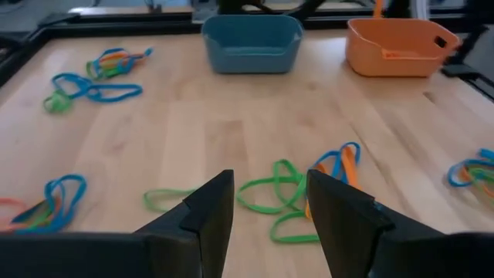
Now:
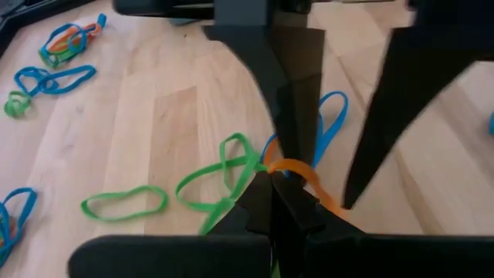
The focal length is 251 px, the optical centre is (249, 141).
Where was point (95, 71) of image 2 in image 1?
[141, 91]
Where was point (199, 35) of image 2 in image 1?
[241, 85]
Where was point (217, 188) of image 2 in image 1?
[269, 196]
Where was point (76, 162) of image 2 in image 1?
[128, 161]
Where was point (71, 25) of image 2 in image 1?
[122, 49]
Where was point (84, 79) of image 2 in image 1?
[130, 95]
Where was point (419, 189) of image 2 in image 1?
[412, 210]
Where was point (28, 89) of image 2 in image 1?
[68, 92]
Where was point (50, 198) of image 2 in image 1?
[101, 187]
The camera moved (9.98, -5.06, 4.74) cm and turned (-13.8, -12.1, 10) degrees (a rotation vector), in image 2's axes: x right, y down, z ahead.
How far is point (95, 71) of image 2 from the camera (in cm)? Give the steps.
In image 1: (141, 91)
Lens distortion: small
Corrected for the turn = (141, 91) rotated by (13.8, 12.1, -10) degrees = (182, 46)
Disparity in x = 182 - 95 = 87 px
Pixels from centre = 182 - 249 = -67 px
Depth = (focal length · move right - pixels from centre · move ahead) / disparity = (251 · 9.98 - (-67) · 4.74) / 87 = (2504.98 - (-317.58)) / 87 = 2822.56 / 87 = 32.4 cm
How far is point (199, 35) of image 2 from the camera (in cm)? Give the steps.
In image 1: (241, 85)
Lens distortion: small
Corrected for the turn = (241, 85) rotated by (13.8, 12.1, -10) degrees = (280, 13)
Disparity in x = 280 - 199 = 81 px
Pixels from centre = 280 - 249 = 31 px
Depth = (focal length · move right - pixels from centre · move ahead) / disparity = (251 · 9.98 - 31 · 4.74) / 81 = (2504.98 - 146.94) / 81 = 2358.04 / 81 = 29.1 cm
